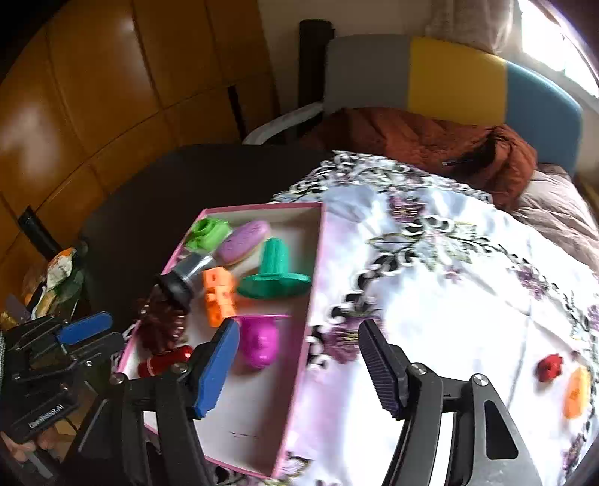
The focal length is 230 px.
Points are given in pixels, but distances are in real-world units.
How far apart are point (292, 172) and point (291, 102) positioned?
1.175 m

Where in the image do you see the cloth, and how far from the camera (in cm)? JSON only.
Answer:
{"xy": [468, 280], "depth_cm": 22.2}

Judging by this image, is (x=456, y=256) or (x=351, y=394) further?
(x=456, y=256)

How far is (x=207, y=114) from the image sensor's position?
3.006 ft

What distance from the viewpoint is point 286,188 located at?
1.258 feet

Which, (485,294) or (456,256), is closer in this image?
(485,294)

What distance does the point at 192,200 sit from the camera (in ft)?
1.377

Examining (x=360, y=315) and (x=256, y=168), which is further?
(x=256, y=168)

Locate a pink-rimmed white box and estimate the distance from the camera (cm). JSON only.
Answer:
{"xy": [249, 411], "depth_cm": 16.9}

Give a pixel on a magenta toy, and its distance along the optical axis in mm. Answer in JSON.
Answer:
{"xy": [260, 342], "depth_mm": 178}

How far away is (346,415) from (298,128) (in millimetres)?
973

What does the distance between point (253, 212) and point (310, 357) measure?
21.1cm

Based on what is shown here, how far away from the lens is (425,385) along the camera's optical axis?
61 millimetres

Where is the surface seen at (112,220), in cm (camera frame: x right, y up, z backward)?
(-50.5, 11.2, -46.9)

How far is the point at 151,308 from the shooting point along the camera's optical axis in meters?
0.215

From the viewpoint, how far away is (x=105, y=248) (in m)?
0.391

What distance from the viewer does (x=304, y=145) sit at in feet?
2.421

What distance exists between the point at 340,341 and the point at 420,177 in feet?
1.065

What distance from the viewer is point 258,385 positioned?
18.5cm

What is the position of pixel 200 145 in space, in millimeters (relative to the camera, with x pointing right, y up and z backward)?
(-336, 402, -671)
